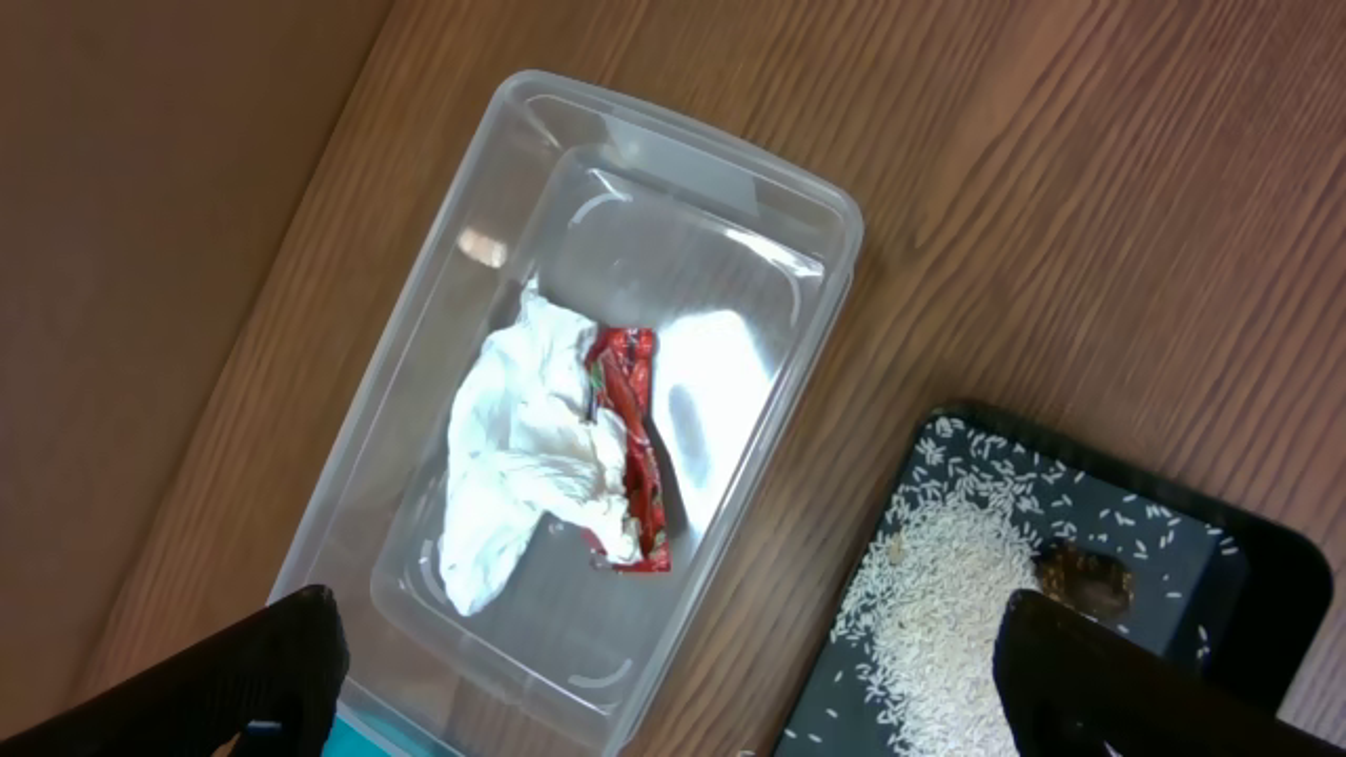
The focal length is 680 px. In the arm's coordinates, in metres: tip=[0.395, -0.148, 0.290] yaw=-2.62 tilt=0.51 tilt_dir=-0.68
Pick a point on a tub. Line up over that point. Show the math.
Tub: at (800, 211)
Going straight down, the gripper lands at: (771, 461)
Offset right in the picture ≈ 0.016 m
Offset up in the picture ≈ 0.122 m
Picture right, in the arm's axes = (cos(yaw), sin(yaw)) = (cos(-2.62), sin(-2.62)) = (-0.867, -0.498)
Picture up, in the arm's axes = (-sin(yaw), cos(yaw)) = (0.498, -0.867)
Move = offset right * picture right + offset up * picture up = 0.016 * (-0.867, -0.498) + 0.122 * (0.498, -0.867) = (0.047, -0.114) m
New position = tip + move = (0.395, -0.148) + (0.047, -0.114) = (0.442, -0.262) m
Length of the move = sqrt(0.047^2 + (-0.114)^2) = 0.123 m
Lined up already (within 0.02 m)? 0.123 >= 0.02, so no
